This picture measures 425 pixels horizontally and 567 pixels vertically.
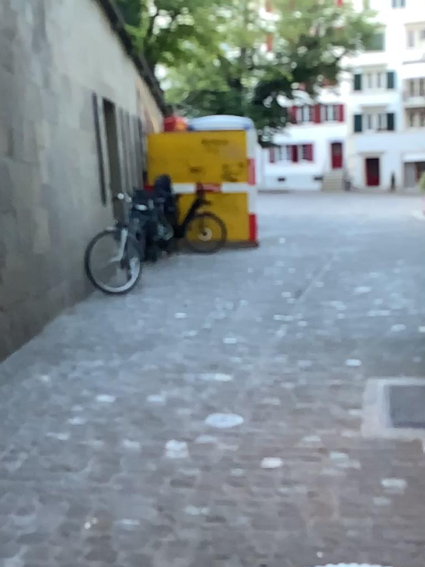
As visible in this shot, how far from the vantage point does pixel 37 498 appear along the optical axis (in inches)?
135

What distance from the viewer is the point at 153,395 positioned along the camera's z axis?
484 cm

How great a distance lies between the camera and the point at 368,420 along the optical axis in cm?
429

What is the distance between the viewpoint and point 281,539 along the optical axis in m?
3.02

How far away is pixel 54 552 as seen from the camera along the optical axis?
2.98 meters

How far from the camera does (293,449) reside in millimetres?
3934

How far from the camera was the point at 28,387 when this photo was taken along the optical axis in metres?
5.03

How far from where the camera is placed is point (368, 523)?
311cm

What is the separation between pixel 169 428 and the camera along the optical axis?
4.28 meters
